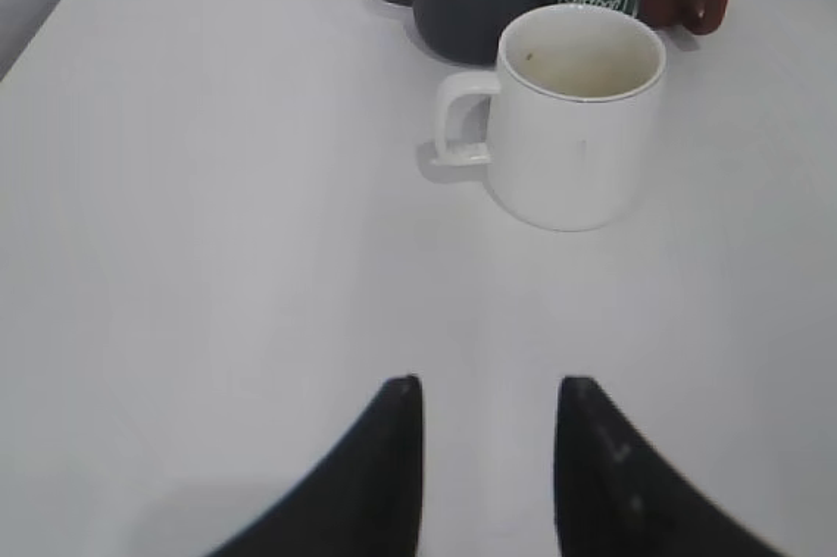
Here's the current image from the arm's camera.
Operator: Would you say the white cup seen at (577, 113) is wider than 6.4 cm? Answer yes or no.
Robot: Yes.
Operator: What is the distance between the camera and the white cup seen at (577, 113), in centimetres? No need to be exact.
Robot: 33 cm.
